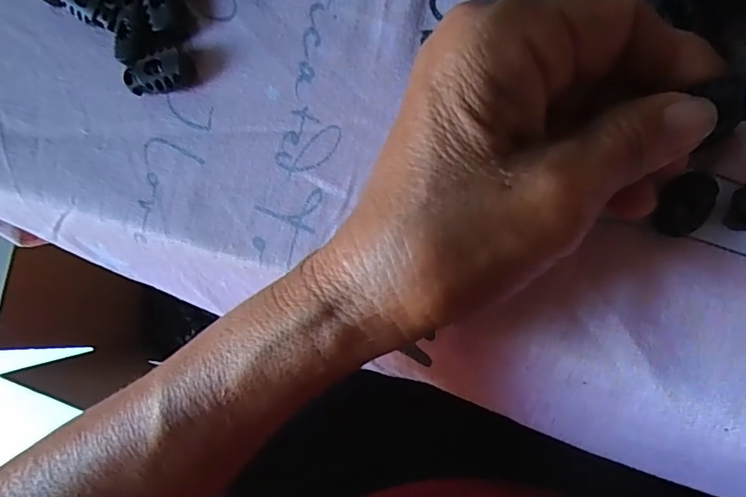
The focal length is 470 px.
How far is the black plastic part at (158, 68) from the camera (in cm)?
20.3
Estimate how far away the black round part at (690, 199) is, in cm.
16.7
